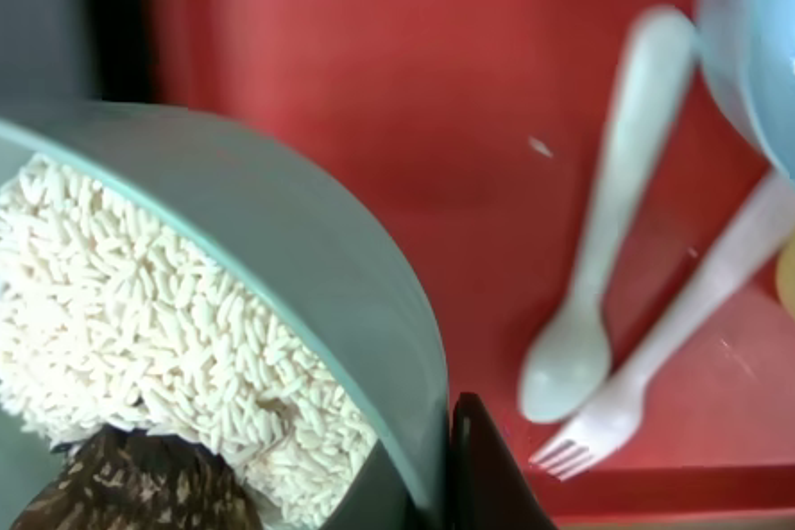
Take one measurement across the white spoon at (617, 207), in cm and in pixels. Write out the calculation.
True size ≈ 15.6 cm
Edges: (549, 422), (679, 13)
Size in the image = √((679 − 549)² + (422 − 13)²) = 429 px
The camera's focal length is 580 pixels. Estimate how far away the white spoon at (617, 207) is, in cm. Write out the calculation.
Distance from the camera = focal length × true size / size in the image = 580 × 15.6 / 429 = 21.1 cm
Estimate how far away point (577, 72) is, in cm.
19.0
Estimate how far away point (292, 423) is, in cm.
10.6
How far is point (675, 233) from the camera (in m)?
0.210
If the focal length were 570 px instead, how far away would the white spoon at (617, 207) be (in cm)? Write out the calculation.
Distance from the camera = focal length × true size / size in the image = 570 × 15.6 / 429 = 20.7 cm
